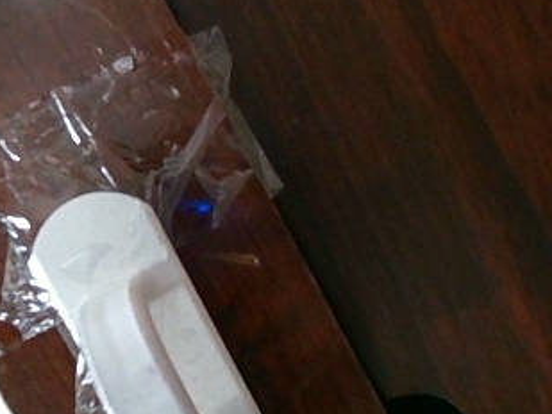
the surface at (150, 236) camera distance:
149 millimeters.
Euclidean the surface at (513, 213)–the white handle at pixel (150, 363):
122 millimeters.
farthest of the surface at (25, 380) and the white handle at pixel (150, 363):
The surface at (25, 380).
